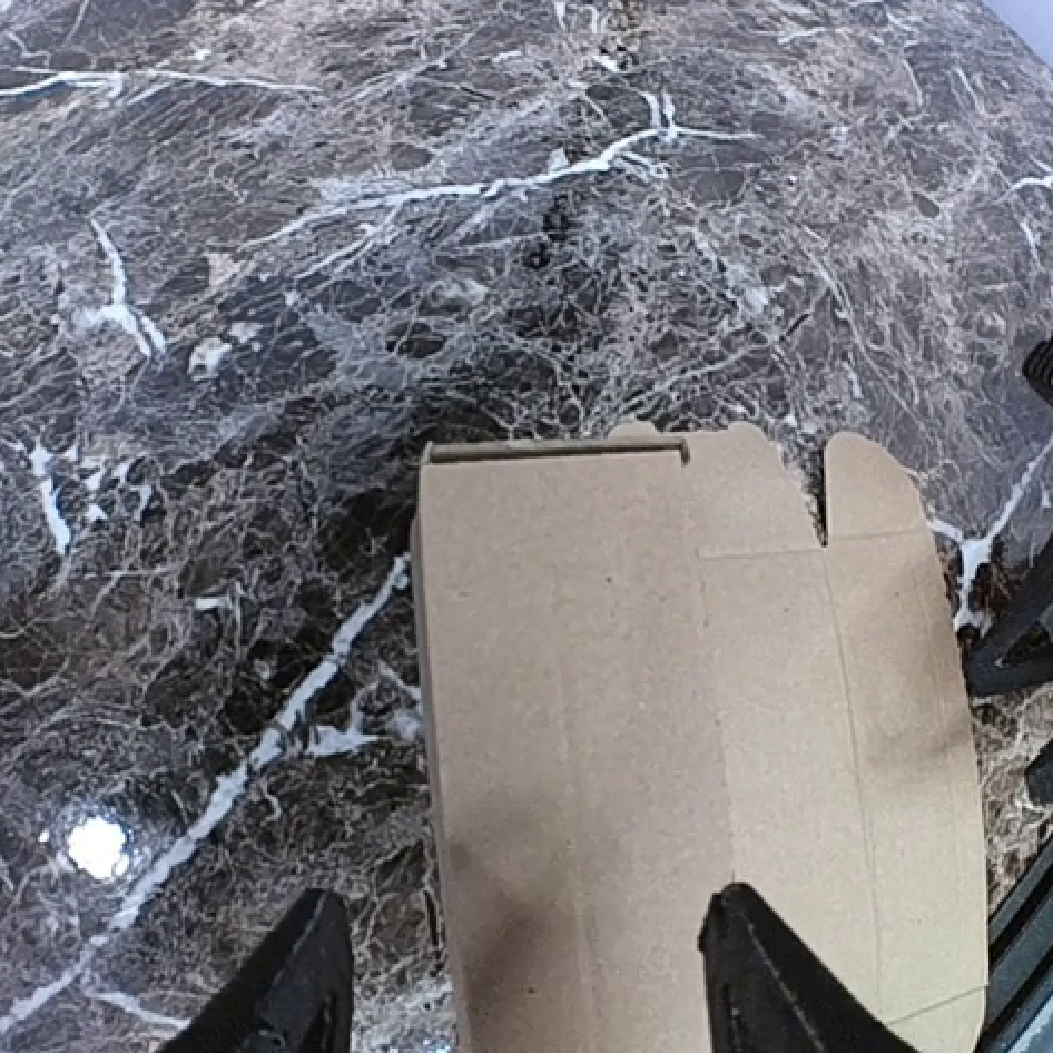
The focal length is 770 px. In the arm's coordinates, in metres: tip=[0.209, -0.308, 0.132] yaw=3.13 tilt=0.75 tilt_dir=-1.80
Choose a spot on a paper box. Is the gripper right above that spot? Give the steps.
Paper box: at (695, 720)
Spot straight below the gripper: (497, 884)
Gap right in the picture ~ 0.037 m
Gap up in the picture ~ 0.028 m
Picture right, in the arm's axes = (cos(yaw), sin(yaw)) = (cos(3.13), sin(3.13)) = (-1.000, 0.012)
Picture up, in the arm's axes = (-sin(yaw), cos(yaw)) = (-0.012, -1.000)
Move = gap right * picture right + gap up * picture up = 0.037 * (-1.000, 0.012) + 0.028 * (-0.012, -1.000) = (-0.037, -0.028) m
New position = tip + move = (0.209, -0.308) + (-0.037, -0.028) = (0.172, -0.336) m
Length of the move = sqrt((-0.037)**2 + (-0.028)**2) = 0.046 m
Lined up (within 0.02 m)? 0.046 >= 0.02, so no
